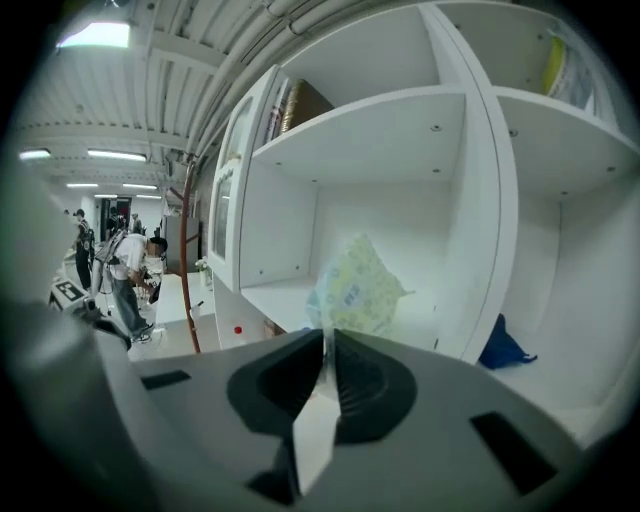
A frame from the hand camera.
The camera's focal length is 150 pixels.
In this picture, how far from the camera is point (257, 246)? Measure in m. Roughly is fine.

0.35

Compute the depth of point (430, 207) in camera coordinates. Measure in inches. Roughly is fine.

11

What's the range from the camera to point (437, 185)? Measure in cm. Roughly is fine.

27

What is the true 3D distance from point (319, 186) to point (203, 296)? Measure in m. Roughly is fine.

1.50

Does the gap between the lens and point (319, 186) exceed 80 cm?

No

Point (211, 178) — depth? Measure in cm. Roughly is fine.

174

